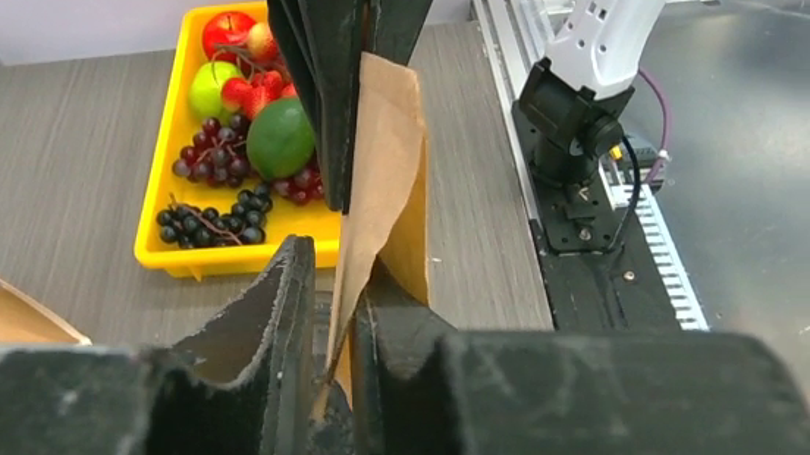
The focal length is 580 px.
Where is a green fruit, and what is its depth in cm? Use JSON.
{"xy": [279, 141], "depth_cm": 55.4}
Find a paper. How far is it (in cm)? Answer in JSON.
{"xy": [388, 140], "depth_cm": 11.9}
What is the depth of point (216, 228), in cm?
55.6
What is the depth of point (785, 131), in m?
0.614
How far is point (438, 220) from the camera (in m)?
0.597
